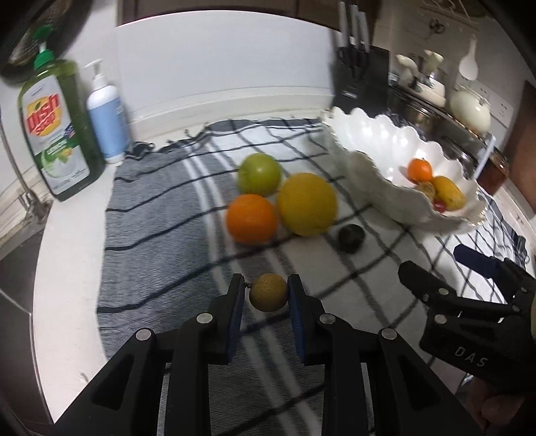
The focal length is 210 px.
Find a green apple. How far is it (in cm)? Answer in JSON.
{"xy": [259, 174], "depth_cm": 19.9}
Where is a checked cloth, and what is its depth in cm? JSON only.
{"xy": [161, 255], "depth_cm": 17.0}
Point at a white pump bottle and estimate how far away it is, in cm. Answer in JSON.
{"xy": [107, 111], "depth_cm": 20.4}
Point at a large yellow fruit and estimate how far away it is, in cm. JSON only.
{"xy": [307, 204], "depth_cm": 16.5}
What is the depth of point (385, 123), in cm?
31.2
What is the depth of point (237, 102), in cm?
37.4
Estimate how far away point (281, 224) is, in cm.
20.3
